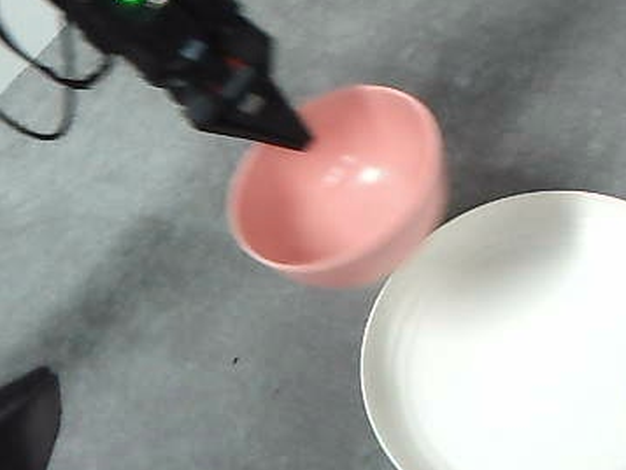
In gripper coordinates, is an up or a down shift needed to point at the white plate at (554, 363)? Down
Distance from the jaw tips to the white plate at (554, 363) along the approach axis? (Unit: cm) 27.1 cm
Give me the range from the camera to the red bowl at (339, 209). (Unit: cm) 49.7 cm
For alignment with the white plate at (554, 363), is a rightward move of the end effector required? Yes
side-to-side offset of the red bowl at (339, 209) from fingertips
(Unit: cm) Left 0.6 cm
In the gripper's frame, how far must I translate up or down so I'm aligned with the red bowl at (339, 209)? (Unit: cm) Down 11.3 cm
